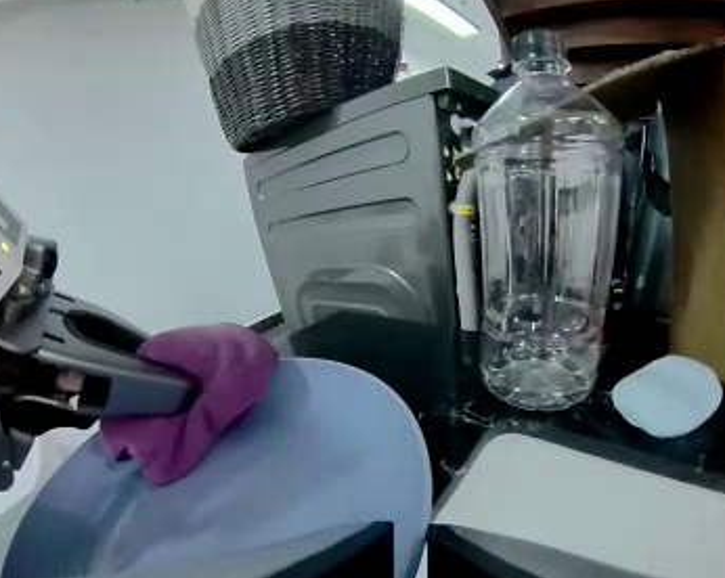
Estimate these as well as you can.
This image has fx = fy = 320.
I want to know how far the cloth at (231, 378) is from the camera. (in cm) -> approx. 20.5 cm
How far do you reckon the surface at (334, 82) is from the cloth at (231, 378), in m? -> approx. 0.486 m
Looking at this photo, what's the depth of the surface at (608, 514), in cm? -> approx. 10.7 cm
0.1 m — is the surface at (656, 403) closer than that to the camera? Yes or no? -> no
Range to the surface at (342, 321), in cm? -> approx. 41.4 cm
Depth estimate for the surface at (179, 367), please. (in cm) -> approx. 19.1 cm
